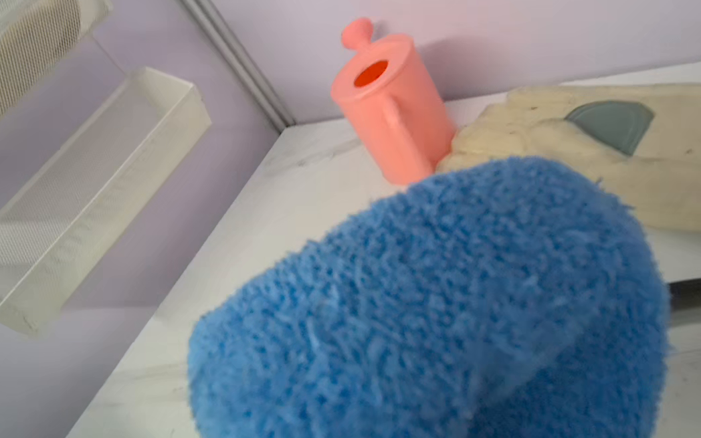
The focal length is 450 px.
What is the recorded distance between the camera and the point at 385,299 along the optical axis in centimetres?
6.5

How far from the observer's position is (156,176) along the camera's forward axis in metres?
0.546

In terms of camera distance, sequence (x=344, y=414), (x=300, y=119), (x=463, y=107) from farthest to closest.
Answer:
1. (x=300, y=119)
2. (x=463, y=107)
3. (x=344, y=414)

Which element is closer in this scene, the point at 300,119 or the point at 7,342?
the point at 7,342

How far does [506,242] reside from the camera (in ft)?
0.232

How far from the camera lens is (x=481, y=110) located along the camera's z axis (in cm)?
52.0

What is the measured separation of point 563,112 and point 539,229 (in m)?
0.399

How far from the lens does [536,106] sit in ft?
1.473

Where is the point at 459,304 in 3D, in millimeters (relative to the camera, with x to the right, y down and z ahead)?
(15, 11, 65)

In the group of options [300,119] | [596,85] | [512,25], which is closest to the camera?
[596,85]

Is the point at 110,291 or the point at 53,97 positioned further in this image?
the point at 110,291

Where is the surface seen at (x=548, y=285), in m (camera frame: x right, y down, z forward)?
(0.029, 0.009, 0.070)

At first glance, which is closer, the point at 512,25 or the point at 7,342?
the point at 512,25

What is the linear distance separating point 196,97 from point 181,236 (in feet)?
0.809

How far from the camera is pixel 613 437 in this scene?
8.3 cm

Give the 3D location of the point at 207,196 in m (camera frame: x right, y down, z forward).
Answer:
(-0.244, -0.035, 0.739)

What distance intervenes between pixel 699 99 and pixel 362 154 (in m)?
0.339

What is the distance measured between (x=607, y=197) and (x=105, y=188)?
19.89 inches

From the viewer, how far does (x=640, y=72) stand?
1.415 feet

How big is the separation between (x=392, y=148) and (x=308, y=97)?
335 millimetres

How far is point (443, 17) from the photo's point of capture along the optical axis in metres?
0.521

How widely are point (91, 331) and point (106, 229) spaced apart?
0.676ft

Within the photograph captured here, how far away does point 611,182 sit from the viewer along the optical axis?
0.352 meters
